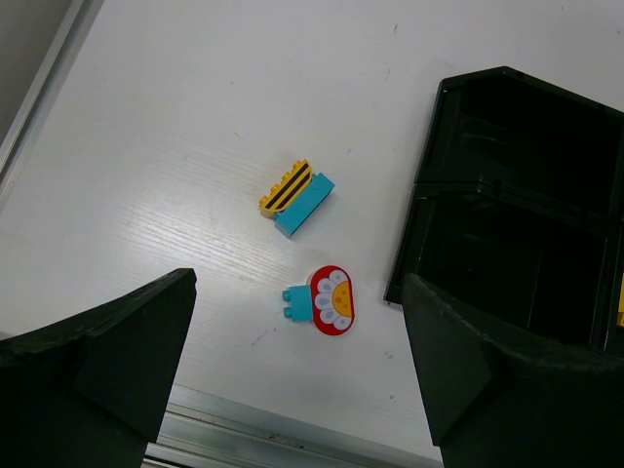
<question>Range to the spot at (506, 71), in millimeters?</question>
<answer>356</answer>
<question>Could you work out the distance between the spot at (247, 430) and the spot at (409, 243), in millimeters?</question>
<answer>232</answer>
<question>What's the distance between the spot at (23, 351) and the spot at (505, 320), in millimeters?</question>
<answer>425</answer>
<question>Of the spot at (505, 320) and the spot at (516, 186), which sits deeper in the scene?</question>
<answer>spot at (505, 320)</answer>
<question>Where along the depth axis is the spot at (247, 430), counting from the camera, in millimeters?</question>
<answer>355</answer>
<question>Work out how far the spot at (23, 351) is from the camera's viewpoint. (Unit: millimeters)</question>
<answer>69</answer>
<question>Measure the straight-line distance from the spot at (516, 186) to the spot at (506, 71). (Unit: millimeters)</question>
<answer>112</answer>
